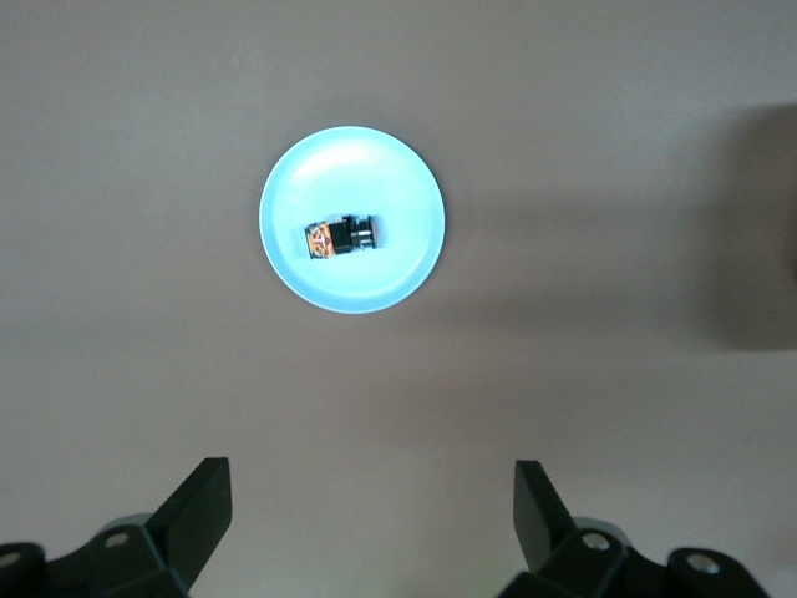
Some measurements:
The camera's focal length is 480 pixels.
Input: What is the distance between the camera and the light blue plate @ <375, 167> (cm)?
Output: 47.9 cm
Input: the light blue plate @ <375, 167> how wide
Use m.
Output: 0.186 m
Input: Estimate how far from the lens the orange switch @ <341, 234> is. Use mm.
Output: 474 mm
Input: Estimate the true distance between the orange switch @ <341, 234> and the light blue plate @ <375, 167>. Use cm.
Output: 7.5 cm
